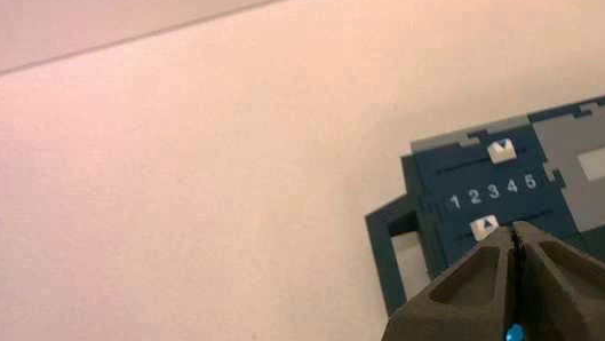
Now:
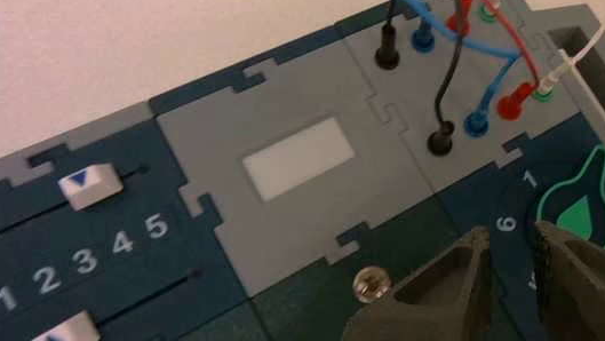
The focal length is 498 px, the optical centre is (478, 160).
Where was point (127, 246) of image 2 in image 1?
[515, 188]
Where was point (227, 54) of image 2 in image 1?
[534, 108]
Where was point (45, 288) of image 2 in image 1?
[474, 201]
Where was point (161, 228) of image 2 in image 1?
[533, 182]
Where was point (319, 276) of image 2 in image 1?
out of view
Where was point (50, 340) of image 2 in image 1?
[486, 222]
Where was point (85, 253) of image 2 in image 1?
[493, 187]
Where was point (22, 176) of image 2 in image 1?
[464, 142]
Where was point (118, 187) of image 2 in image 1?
[514, 155]
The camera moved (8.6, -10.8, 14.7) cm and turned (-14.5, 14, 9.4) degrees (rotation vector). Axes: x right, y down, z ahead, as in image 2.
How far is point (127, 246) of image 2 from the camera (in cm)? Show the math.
Same point in image 1: (515, 188)
Lens distortion: small
With the camera's turn undone = (515, 188) rotated by (14.5, -14, -9.4) degrees = (385, 64)
Parallax in x = 385 − 127 = 258 px
Pixels from centre = 385 − 478 = -93 px
Depth = (focal length × move right − pixels from centre × move ahead) / parallax = (498 × 8.6 − (-93) × 14.7) / 258 = (4282.8 − (-1367.1)) / 258 = 5649.9 / 258 = 21.9 cm
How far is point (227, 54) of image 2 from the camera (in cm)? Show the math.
Same point in image 1: (534, 108)
Lens distortion: small
With the camera's turn undone = (534, 108) rotated by (14.5, -14, -9.4) degrees = (390, -25)
Parallax in x = 390 − 227 = 163 px
Pixels from centre = 390 − 478 = -88 px
Depth = (focal length × move right − pixels from centre × move ahead) / parallax = (498 × 8.6 − (-88) × 14.7) / 163 = (4282.8 − (-1293.6)) / 163 = 5576.4 / 163 = 34.2 cm
